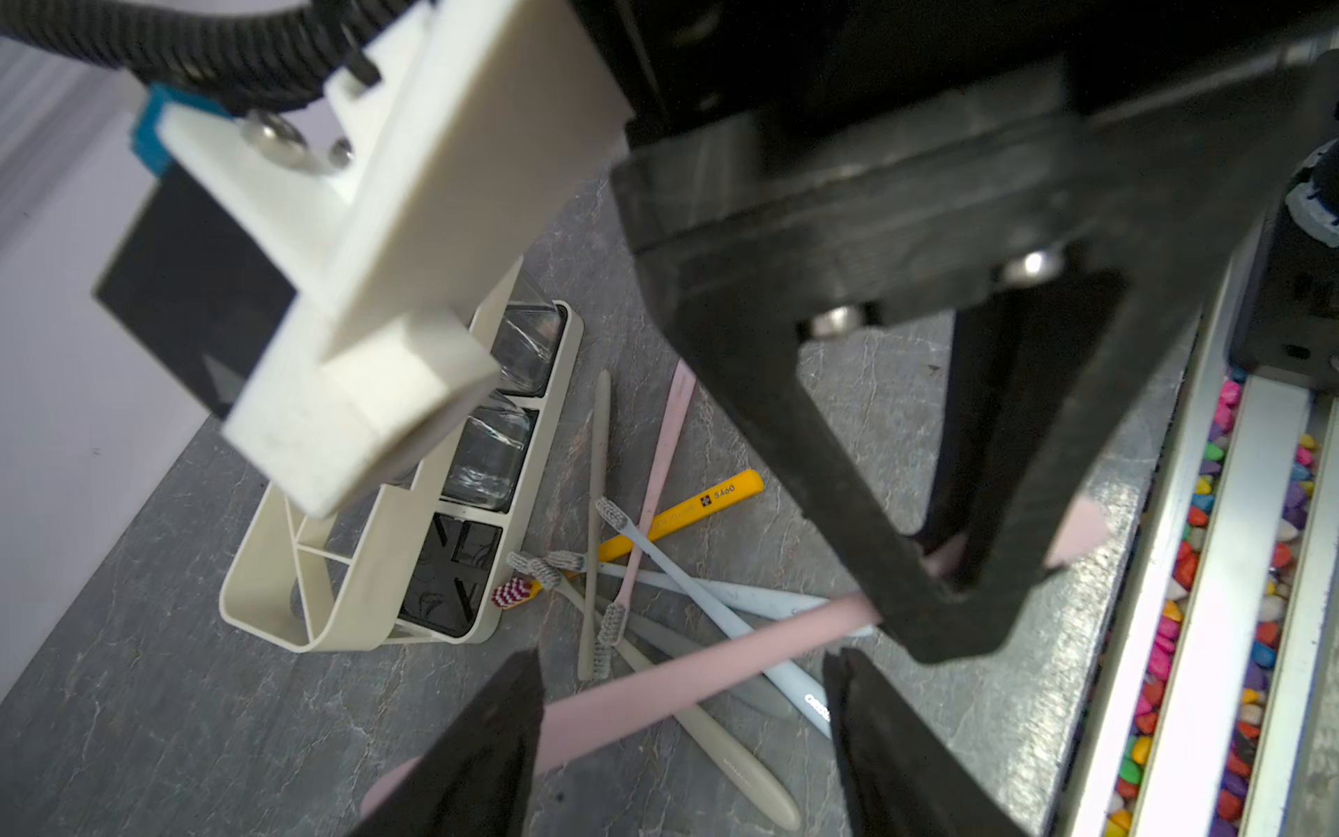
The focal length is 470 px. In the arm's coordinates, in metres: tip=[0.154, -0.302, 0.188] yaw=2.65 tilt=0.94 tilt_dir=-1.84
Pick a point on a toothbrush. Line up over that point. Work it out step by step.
Toothbrush: pixel (802, 690)
Going straight down, the gripper lands at: (675, 678)
Offset right in the image ≈ 0.013 m
Offset up in the image ≈ -0.012 m
Image right, in the arm's axes = (cos(yaw), sin(yaw)) = (cos(2.65), sin(2.65)) = (-0.882, 0.472)
Image up, in the arm's axes = (-sin(yaw), cos(yaw)) = (-0.472, -0.882)
Move = offset right · image right + offset up · image up = 0.013 · (-0.882, 0.472) + (-0.012) · (-0.472, -0.882) = (-0.006, 0.017) m
Target = tip + move = (0.154, -0.302) + (-0.006, 0.017) = (0.148, -0.285) m
Length of the move = √((-0.006)² + 0.017²) = 0.018 m
Lined up to begin with (within 0.02 m)? 0.018 < 0.02, so yes
